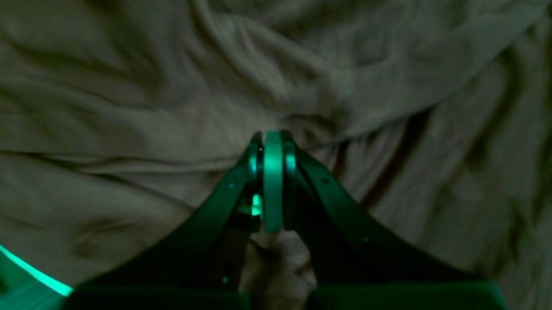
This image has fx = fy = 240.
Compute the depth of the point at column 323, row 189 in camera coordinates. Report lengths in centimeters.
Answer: ~7.6 centimeters
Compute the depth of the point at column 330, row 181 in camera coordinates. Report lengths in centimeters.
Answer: ~8.0 centimeters
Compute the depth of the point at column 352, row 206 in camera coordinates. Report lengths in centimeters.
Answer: ~6.9 centimeters
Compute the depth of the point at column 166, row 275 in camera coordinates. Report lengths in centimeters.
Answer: ~4.7 centimeters
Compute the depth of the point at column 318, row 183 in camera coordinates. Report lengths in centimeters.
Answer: ~7.9 centimeters
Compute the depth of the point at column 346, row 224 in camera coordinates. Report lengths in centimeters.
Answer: ~6.2 centimeters
